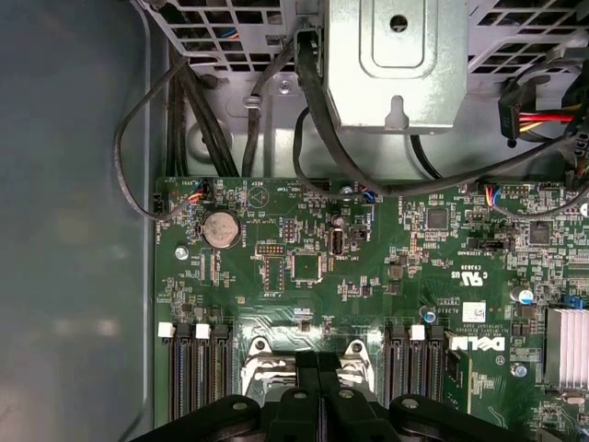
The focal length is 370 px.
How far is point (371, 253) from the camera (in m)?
0.21
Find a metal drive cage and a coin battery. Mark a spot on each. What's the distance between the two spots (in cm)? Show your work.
Metal drive cage: pixel (396, 64), depth ≈ 12.5 cm
Coin battery: pixel (222, 231), depth ≈ 20.4 cm
Offset in the image plane ≈ 9.6 cm
Depth offset = 20.4 - 12.5 = 7.9 cm
Distance = sqrt(offset in the image plane^2 + depth offset^2) = sqrt(9.6^2 + 7.9^2) = 12.4 cm
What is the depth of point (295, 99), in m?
0.22
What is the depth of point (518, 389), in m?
0.21
